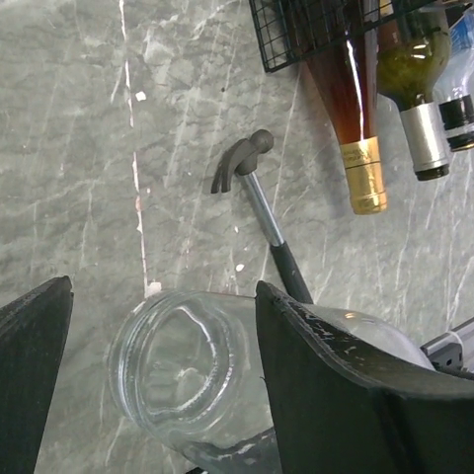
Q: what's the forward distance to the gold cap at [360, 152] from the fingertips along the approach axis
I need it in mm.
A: 191 millimetres.
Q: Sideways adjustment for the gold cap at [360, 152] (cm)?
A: Right by 14.9 centimetres.
